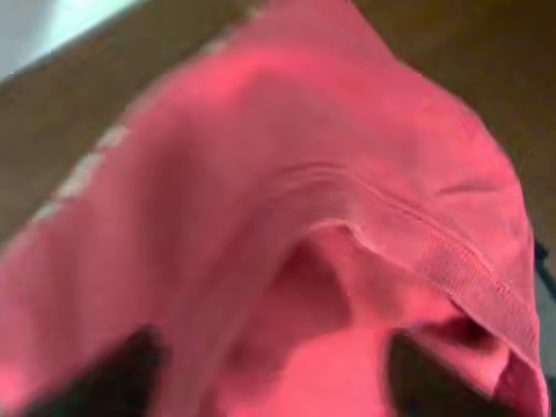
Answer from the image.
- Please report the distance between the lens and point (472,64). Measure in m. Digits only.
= 0.270
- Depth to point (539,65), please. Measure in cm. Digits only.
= 26.9
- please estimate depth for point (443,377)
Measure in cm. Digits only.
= 6.6
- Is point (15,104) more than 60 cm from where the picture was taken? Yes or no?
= no
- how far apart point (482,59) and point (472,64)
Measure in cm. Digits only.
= 0.8
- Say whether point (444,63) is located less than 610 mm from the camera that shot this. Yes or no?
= yes
